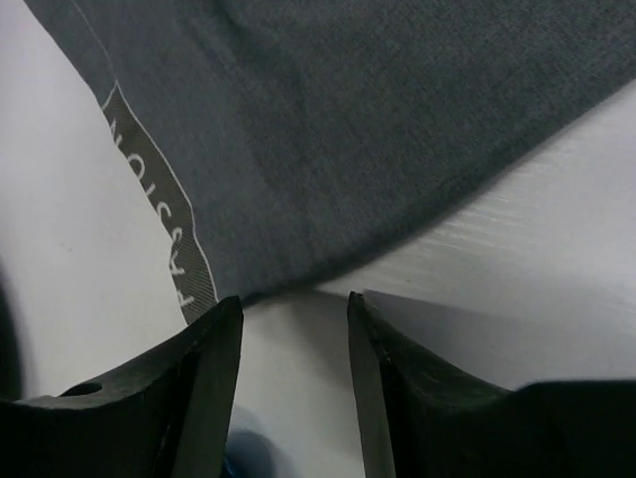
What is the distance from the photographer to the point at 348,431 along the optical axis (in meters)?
0.160

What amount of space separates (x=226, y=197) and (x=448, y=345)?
94mm

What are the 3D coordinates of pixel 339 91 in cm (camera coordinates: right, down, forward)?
(0.7, -4.5, 13.7)

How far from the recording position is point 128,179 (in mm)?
199

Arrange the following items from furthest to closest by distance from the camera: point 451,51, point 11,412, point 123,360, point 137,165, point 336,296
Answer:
point 123,360
point 137,165
point 336,296
point 451,51
point 11,412

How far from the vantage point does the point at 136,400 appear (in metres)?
0.067

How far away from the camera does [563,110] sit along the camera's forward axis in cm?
10.8

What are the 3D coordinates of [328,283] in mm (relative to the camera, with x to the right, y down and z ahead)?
(4, 15, 153)

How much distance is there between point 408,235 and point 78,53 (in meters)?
0.174

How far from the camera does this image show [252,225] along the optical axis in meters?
0.163

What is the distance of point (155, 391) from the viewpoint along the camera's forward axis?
0.073 metres

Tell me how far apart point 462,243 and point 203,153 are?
101 mm

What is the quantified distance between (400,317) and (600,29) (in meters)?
0.090

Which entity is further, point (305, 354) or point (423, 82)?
point (305, 354)

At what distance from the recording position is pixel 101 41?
191 millimetres

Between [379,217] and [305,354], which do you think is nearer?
[379,217]

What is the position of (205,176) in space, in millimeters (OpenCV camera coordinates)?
(-44, -24, 172)

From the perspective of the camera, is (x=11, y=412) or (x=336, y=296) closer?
(x=11, y=412)

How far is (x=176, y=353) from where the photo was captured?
94 millimetres

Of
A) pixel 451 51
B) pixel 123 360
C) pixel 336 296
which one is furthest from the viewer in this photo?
pixel 123 360

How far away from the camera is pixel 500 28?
11.2cm

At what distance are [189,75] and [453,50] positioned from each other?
3.87 inches

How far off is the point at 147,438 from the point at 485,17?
118 millimetres
